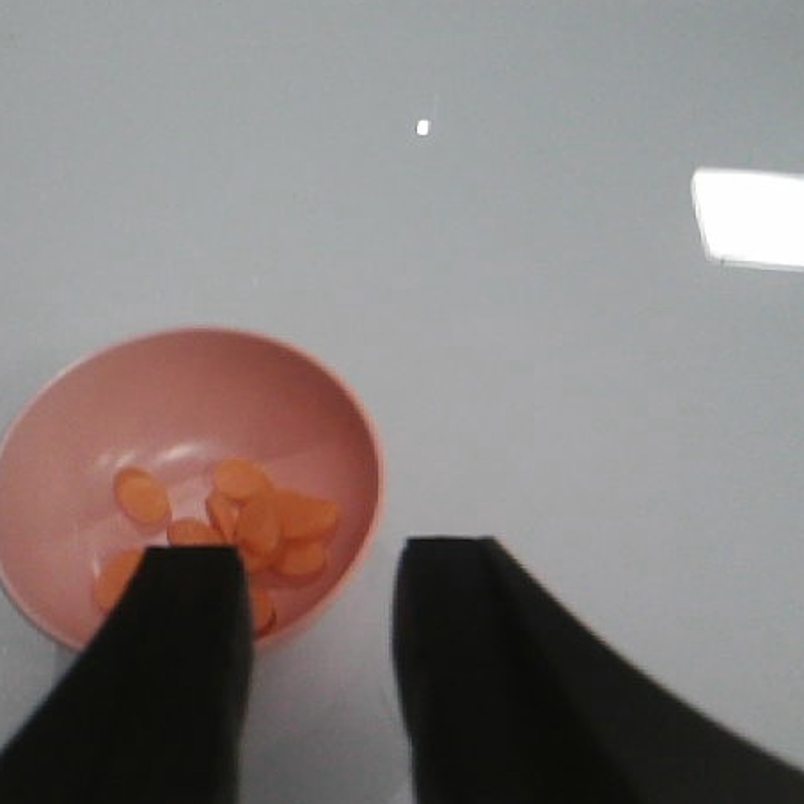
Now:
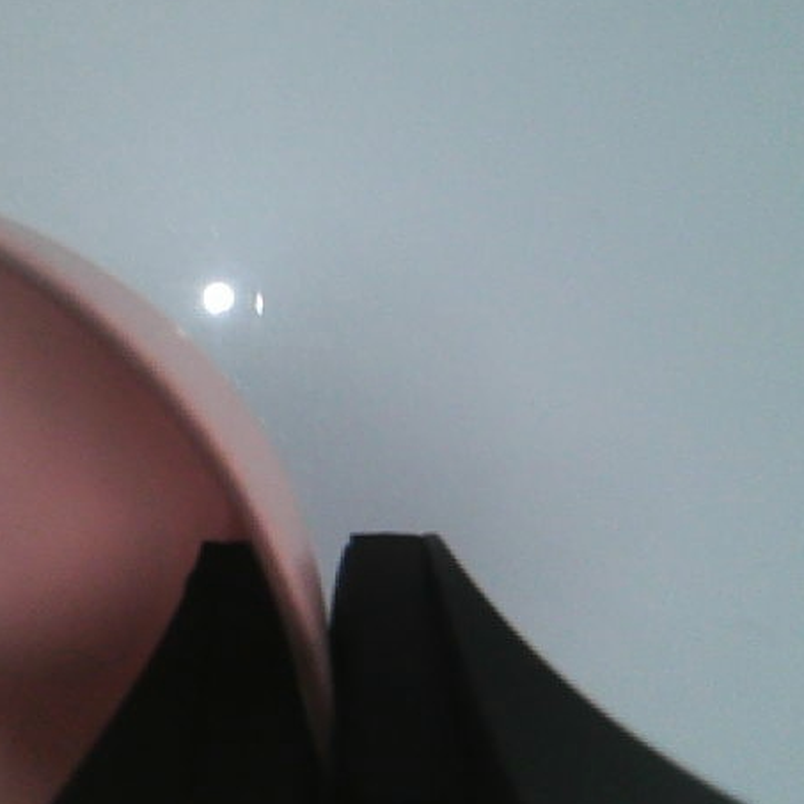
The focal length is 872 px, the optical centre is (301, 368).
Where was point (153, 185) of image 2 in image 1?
[176, 112]
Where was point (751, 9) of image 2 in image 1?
[640, 23]
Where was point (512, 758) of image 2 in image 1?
on the gripper
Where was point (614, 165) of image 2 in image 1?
[551, 109]
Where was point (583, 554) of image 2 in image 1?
[555, 349]
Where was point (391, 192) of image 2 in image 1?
[377, 121]
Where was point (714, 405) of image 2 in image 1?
[645, 255]
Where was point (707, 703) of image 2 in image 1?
[665, 443]
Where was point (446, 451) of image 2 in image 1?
[437, 284]
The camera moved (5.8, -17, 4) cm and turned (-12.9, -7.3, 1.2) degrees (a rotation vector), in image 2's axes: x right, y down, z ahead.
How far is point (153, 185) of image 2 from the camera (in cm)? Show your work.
In image 1: (176, 112)
Lens distortion: small
Corrected for the turn = (176, 112) rotated by (12.9, 7.3, -1.2) degrees = (274, -115)
Disparity in y = -115 - 185 = -300 px
Pixels from centre = -115 - 368 = -483 px
Depth = (focal length * move down - pixels from centre * move ahead) / disparity = (872 * (-17) - (-483) * 4) / (-300) = (-14824 - (-1932)) / (-300) = -12892 / (-300) = 43.0 cm
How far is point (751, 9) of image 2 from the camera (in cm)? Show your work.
In image 1: (640, 23)
Lens distortion: small
Corrected for the turn = (640, 23) rotated by (12.9, 7.3, -1.2) degrees = (822, -276)
Disparity in y = -276 - 9 = -285 px
Pixels from centre = -276 - 368 = -644 px
Depth = (focal length * move down - pixels from centre * move ahead) / disparity = (872 * (-17) - (-644) * 4) / (-285) = (-14824 - (-2576)) / (-285) = -12248 / (-285) = 43.0 cm
